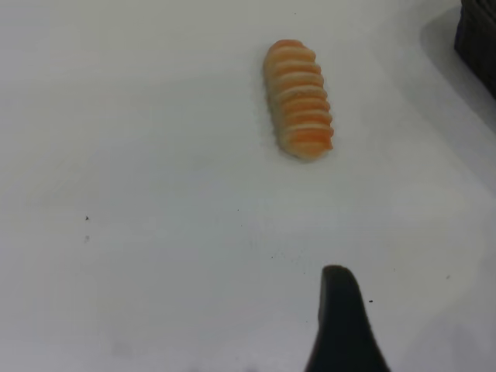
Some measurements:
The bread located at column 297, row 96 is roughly 6.4 cm across.
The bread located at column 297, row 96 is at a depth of 51.2 cm.
